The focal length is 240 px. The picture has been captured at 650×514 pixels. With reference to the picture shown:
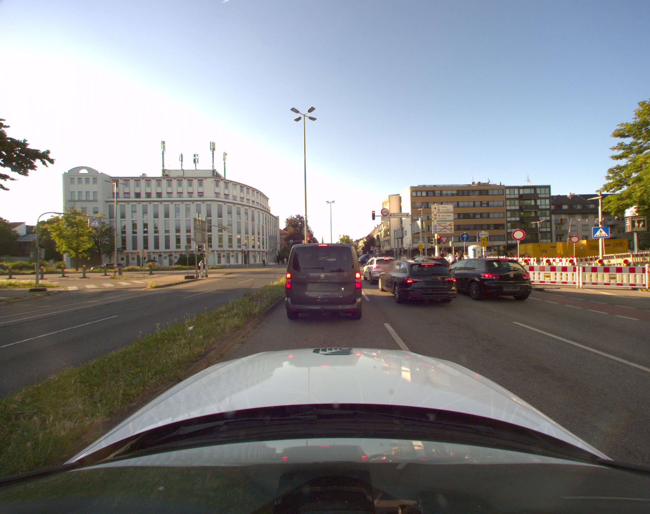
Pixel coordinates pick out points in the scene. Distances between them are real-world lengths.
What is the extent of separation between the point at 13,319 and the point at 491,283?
14.9 metres

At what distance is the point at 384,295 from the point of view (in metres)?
9.83

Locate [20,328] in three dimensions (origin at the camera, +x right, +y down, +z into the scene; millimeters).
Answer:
(-7963, 1841, 6259)

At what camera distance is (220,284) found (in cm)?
1580

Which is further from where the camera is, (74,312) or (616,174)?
(616,174)

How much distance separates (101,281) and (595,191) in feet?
139

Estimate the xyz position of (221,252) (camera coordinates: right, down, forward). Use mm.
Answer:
(-26552, -680, 59885)

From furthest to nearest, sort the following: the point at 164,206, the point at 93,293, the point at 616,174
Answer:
the point at 164,206
the point at 616,174
the point at 93,293

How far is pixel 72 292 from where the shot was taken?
16.0 metres

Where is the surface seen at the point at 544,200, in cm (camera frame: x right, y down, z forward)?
(5374, -1361, 6072)

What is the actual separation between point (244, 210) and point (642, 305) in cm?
6590

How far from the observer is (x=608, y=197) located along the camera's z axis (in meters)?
17.7

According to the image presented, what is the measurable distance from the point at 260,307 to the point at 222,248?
57.3m

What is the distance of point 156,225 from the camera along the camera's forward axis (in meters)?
62.5

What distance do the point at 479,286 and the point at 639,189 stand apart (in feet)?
38.0

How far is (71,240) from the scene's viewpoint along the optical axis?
37632 mm

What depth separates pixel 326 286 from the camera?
5638 millimetres

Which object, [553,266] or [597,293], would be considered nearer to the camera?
[597,293]

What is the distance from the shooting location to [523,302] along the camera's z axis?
7.94 metres

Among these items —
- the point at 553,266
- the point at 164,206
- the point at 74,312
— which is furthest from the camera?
the point at 164,206

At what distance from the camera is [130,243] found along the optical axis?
55.9 meters

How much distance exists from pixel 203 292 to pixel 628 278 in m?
22.4

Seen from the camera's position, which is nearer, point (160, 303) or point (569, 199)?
point (160, 303)
